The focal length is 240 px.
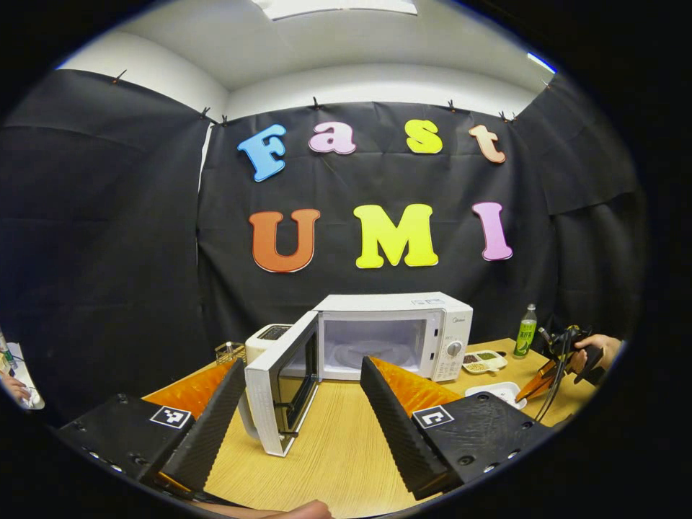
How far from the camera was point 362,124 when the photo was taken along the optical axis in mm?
960

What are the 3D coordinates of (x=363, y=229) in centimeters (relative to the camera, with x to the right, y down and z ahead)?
(7.4, -13.7, 92.7)

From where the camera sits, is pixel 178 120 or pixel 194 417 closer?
pixel 194 417

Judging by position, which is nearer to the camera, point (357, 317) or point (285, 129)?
point (357, 317)

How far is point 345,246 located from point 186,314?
0.754m

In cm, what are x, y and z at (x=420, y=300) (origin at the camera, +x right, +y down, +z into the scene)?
(21.0, 12.8, 60.8)

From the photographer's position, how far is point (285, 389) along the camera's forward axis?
0.883ft

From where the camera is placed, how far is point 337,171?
948mm

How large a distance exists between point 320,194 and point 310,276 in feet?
1.287

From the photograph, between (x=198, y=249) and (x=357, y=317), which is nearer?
(x=357, y=317)

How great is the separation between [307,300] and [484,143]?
122.9 centimetres

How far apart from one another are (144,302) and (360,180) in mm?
1051

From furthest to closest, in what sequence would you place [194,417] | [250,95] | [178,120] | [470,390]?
[250,95]
[178,120]
[470,390]
[194,417]

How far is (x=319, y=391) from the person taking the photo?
1.575ft

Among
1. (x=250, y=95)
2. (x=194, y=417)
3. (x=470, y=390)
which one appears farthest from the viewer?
(x=250, y=95)

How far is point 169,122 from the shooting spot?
65.5cm

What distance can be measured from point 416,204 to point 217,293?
37.96 inches

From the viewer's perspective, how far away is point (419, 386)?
10.3 centimetres

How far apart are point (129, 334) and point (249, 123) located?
4.176 feet

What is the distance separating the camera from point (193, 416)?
2.25 inches

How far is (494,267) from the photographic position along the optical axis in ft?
2.761

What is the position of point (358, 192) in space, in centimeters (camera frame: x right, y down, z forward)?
(6.0, -31.9, 94.1)

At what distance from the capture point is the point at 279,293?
90.1 cm
